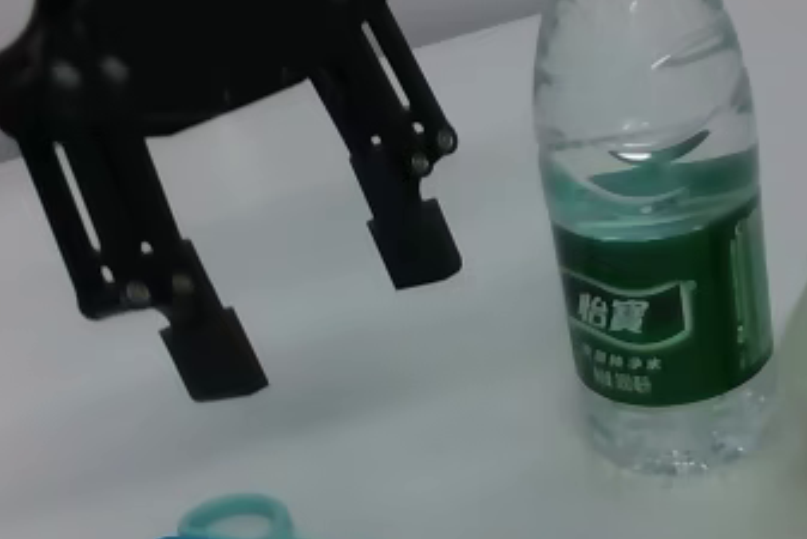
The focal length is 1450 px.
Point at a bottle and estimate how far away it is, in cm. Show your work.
Pixel: (642, 89)
Edges: (538, 163), (755, 141)
Apparent size = sqrt((755 - 538)^2 + (163 - 141)^2) = 218 px
Physical size: about 5.8 cm
Depth = focal length * physical size / apparent size = 1450 * 5.8 / 218 = 38.6 cm
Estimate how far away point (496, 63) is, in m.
0.744
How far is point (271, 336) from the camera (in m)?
0.538
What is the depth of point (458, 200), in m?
0.614
